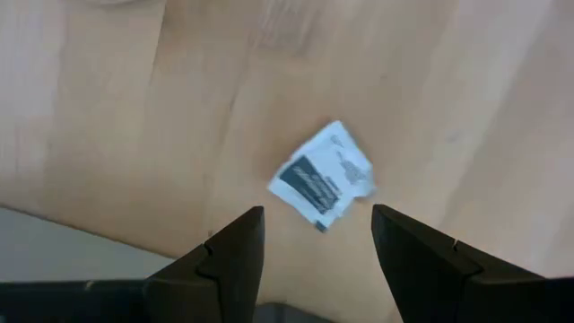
**Does the small white packet fit in 30 mm of space side to side? Write 1 for yes and 0 for no.**
0

**the depth at the small white packet? Roughly is fine. Tell me briefly.**
Roughly 165 mm from the viewpoint.

